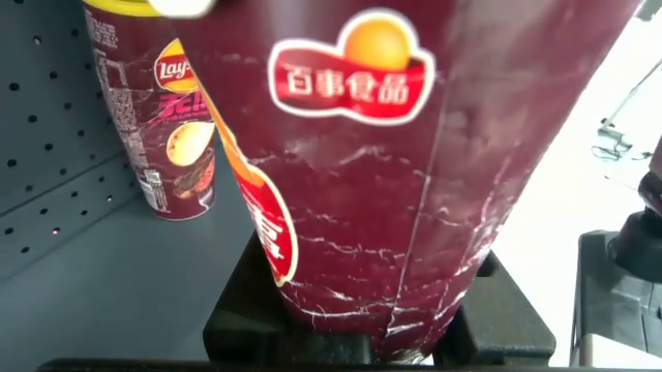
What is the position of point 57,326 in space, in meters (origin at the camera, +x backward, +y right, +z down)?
(-0.250, -0.206, 0.103)

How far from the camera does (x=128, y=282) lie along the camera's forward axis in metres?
0.284

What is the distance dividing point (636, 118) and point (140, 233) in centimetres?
314.1

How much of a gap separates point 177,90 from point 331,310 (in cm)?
24.3

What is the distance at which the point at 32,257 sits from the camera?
0.283 m

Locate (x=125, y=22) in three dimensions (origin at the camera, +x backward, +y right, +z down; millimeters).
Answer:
(-207, -127, -103)

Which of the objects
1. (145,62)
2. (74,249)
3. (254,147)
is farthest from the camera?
(74,249)

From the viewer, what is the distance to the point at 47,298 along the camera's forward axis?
264mm

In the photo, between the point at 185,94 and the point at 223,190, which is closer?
the point at 185,94

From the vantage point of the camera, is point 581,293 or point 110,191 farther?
point 581,293

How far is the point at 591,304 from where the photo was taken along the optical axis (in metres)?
0.428

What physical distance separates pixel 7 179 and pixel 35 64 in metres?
0.087

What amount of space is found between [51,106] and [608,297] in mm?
631

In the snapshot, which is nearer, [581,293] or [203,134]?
[203,134]

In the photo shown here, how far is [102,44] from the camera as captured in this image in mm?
218

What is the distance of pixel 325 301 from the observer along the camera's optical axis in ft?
0.213

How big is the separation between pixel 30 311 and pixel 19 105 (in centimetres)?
15.3

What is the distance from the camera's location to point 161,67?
235mm

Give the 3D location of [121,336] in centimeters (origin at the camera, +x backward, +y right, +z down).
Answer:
(-25.3, -15.9, 11.2)

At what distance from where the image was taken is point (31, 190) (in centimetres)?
26.3

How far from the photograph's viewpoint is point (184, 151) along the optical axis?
0.294m

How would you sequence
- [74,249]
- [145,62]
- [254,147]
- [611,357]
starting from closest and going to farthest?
[254,147] < [145,62] < [74,249] < [611,357]

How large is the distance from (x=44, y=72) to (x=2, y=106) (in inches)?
1.37
